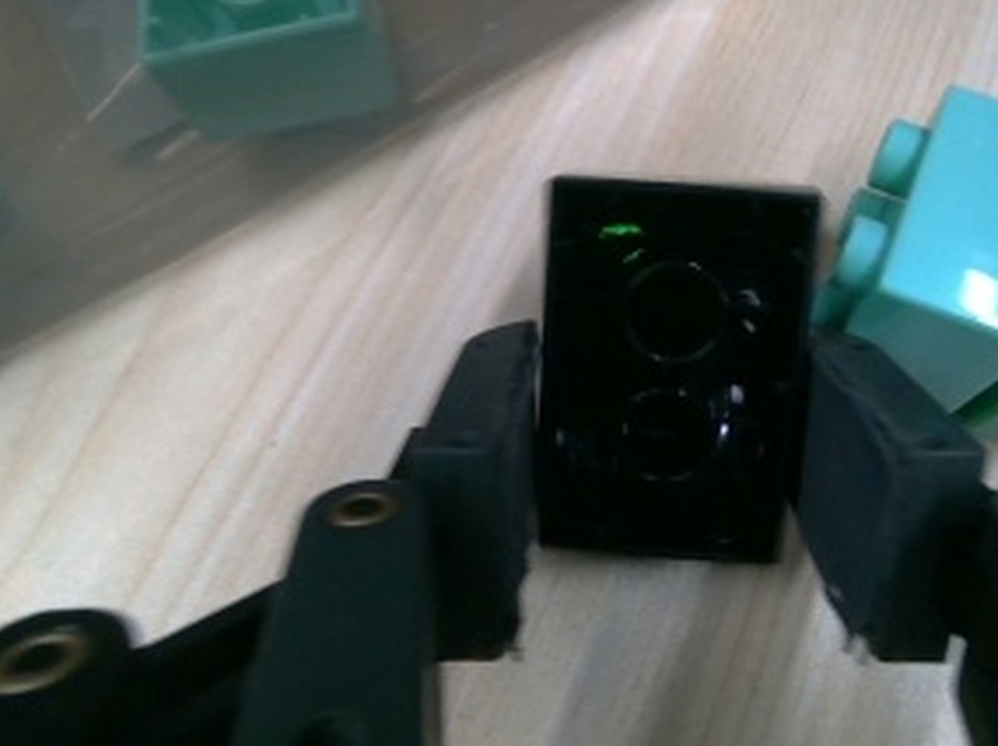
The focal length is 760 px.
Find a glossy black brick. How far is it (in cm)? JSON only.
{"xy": [670, 376], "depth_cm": 8.6}
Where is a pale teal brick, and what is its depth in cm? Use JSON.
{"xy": [978, 246], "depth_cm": 8.8}
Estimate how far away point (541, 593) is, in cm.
10.6
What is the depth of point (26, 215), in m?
0.128
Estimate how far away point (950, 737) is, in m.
0.097
